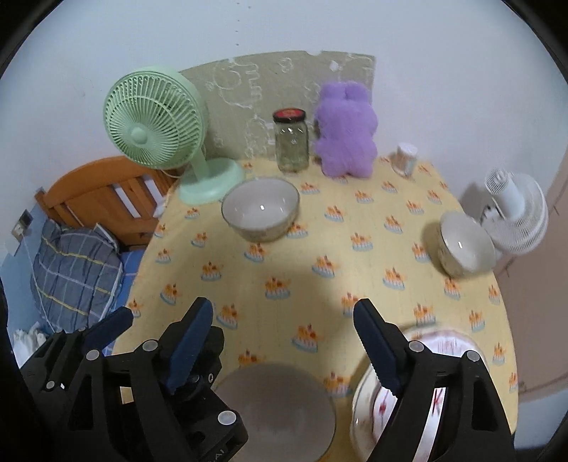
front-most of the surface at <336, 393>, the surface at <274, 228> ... The surface at <336, 393>.
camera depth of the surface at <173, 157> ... 32.8 centimeters.
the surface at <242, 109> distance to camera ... 45.1 centimeters.
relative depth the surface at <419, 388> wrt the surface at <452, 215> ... -23.9 centimeters.
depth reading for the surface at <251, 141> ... 52.1 centimeters.
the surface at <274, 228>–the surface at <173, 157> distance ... 22.3 centimeters.
